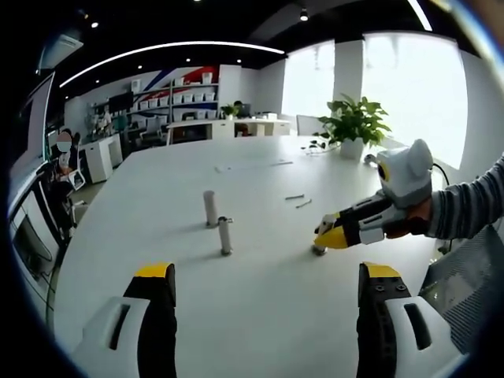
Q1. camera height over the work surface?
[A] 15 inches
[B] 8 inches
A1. B

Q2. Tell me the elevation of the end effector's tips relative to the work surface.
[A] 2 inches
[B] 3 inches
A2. B

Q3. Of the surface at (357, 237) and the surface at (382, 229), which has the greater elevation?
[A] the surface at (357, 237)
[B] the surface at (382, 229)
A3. B

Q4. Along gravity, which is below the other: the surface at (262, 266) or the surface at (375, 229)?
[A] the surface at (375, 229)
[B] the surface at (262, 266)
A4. B

